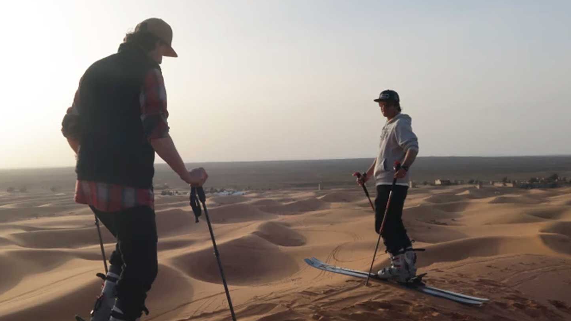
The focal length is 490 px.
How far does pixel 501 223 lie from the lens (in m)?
15.0

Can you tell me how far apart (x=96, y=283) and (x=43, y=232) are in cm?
777

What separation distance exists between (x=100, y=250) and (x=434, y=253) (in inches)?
289

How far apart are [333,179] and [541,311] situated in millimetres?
51583

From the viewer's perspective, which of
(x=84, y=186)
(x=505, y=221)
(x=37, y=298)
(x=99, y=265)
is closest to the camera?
(x=84, y=186)

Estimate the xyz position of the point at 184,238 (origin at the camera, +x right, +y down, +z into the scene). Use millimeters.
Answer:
(-2721, 2103, 13282)

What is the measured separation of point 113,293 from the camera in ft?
12.0

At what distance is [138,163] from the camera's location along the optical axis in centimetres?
308

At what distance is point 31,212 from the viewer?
20.6 metres

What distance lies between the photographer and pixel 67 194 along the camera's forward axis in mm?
34138

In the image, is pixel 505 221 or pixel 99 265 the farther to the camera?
pixel 505 221

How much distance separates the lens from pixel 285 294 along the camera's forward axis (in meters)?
5.65

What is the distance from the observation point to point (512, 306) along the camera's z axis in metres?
5.32

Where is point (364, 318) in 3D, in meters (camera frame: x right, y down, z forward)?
(0.74, 1.47, 4.58)

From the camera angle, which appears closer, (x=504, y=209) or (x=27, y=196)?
(x=504, y=209)

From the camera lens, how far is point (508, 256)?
25.8 feet

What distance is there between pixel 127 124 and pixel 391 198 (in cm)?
341

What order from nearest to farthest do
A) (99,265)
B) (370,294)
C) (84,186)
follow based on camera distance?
(84,186), (370,294), (99,265)

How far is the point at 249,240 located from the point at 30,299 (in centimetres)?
548

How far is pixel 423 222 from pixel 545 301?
393 inches

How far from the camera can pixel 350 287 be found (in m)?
5.75

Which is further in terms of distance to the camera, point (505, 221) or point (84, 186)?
point (505, 221)

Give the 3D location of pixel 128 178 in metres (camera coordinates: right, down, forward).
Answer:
(-0.97, 0.11, 3.05)
